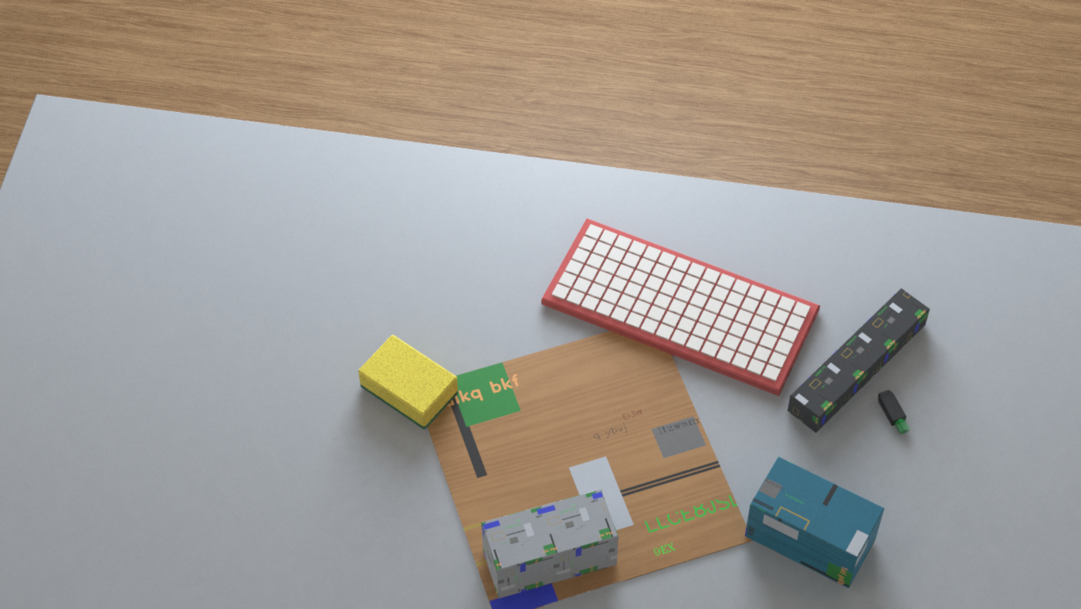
From the lens, the keyboard located at (682, 306) is about 2.38 m away.
The plug located at (893, 411) lies at roughly 2.31 m from the camera.
Between the sponge located at (408, 382) and the plug located at (893, 411), the distance is 0.55 m.
The camera sees pixel (720, 355) at a depth of 2.35 m.
The camera is separated from pixel (340, 543) by 2.24 m.
